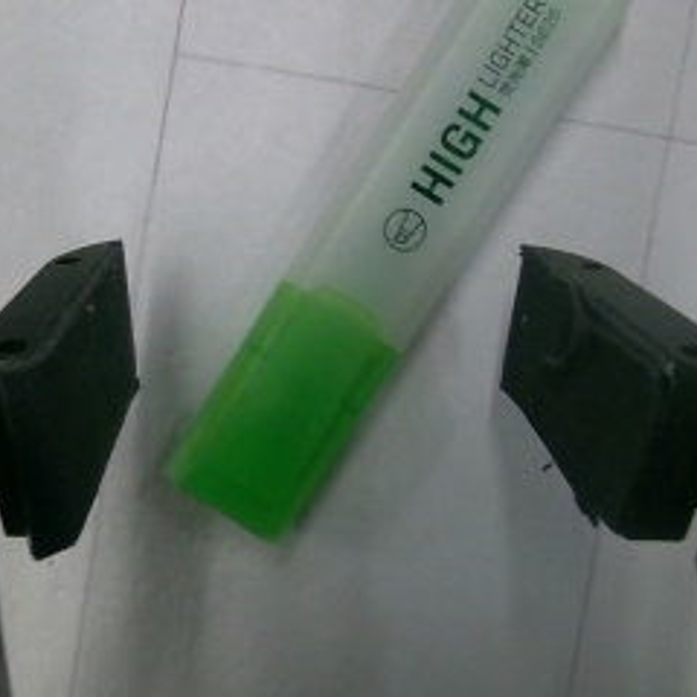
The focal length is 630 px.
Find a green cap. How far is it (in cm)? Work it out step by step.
Pixel: (315, 358)
Edges: (221, 509), (350, 302)
Apparent span = √((350 - 221)² + (509 - 302)²) = 244 px
Actual span ≈ 4.0 cm
Distance = focal length · actual span / apparent span = 630 · 4.0 / 244 = 10.3 cm
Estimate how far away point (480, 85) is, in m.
0.10
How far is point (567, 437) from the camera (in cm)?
9.1
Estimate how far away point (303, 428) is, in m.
0.10
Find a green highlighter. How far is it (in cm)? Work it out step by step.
Pixel: (512, 53)
Edges: (336, 200), (455, 277)
Apparent span = √((455 - 336)² + (277 - 200)²) = 142 px
Actual span ≈ 2.4 cm
Distance = focal length · actual span / apparent span = 630 · 2.4 / 142 = 10.6 cm
